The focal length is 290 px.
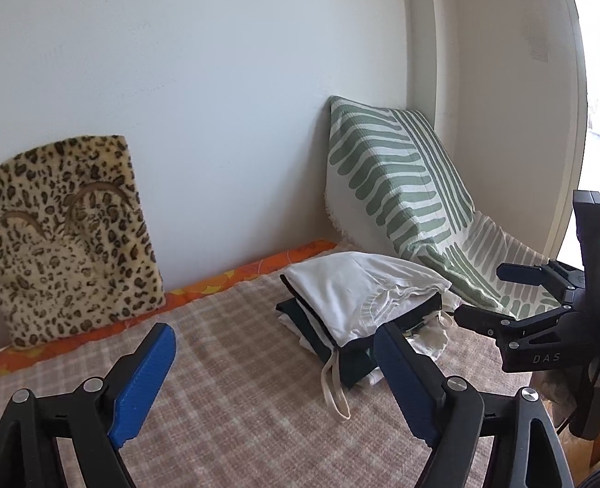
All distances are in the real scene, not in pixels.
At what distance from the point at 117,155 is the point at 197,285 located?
322 mm

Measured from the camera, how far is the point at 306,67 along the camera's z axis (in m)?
0.681

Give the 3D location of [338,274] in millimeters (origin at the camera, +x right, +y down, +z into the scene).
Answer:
(67, 51, 483)

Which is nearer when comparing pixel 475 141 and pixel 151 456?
pixel 151 456

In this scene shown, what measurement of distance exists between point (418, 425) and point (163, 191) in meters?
0.610

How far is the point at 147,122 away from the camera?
0.476 metres

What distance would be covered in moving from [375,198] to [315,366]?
50.6cm

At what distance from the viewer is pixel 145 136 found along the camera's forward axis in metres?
0.484

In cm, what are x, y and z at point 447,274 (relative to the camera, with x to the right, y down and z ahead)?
(35.9, 7.1, 62.2)

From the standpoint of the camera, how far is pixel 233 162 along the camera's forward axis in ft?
2.125

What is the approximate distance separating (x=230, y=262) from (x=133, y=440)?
1.731ft

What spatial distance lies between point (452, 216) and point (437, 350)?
2.134 feet

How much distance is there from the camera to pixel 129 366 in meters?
0.078

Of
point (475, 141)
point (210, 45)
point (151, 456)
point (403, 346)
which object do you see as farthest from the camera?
point (475, 141)

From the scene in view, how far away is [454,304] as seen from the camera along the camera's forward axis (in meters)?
0.461

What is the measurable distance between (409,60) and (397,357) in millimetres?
1289

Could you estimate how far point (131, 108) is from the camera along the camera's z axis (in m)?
0.442

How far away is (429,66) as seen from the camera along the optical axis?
949 millimetres

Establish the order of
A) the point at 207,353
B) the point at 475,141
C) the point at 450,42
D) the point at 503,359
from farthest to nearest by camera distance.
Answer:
the point at 475,141 → the point at 450,42 → the point at 207,353 → the point at 503,359

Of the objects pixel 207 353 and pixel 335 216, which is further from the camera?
pixel 335 216

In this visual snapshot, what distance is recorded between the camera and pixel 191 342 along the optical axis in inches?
16.84

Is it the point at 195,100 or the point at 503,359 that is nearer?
the point at 503,359

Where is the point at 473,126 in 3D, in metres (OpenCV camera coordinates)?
(0.910, -0.602, 1.190)
